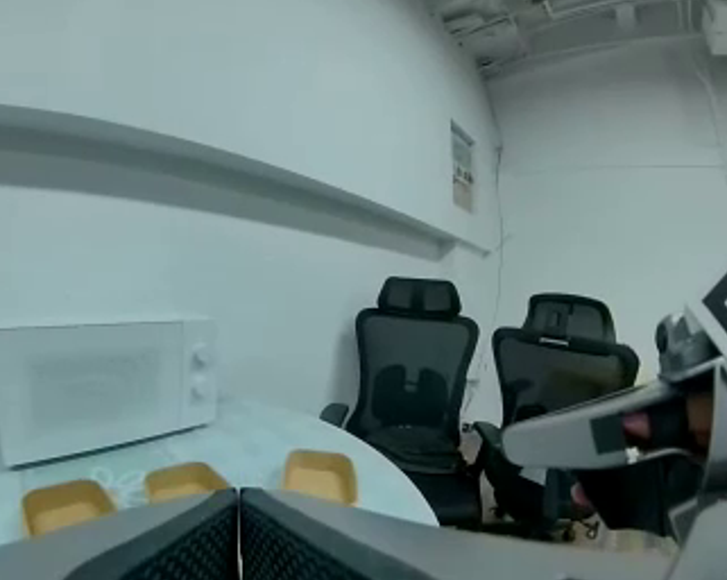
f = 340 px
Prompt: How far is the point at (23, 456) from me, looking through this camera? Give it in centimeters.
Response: ~32.3 cm

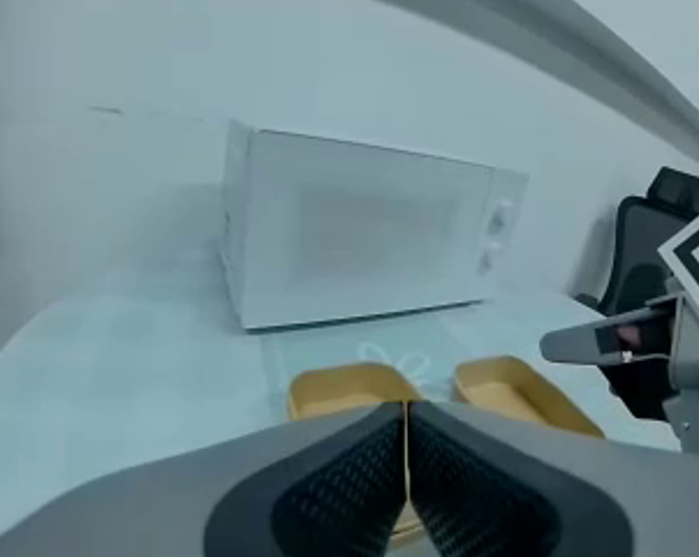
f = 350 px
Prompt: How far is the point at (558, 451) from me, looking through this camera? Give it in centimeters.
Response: ~7.2 cm

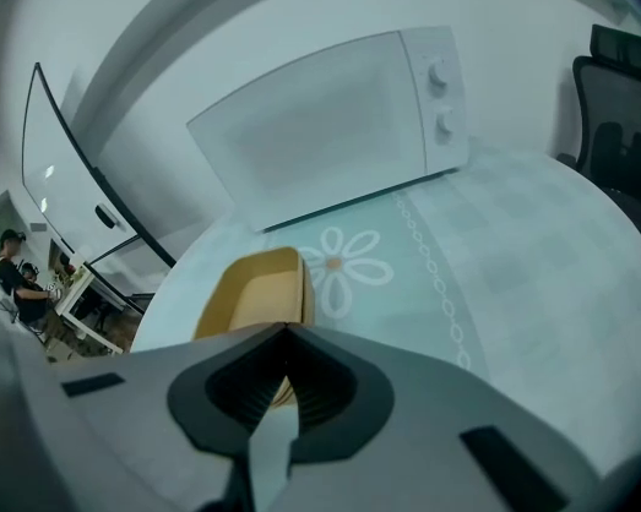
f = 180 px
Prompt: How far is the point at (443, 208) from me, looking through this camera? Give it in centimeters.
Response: ~26.2 cm

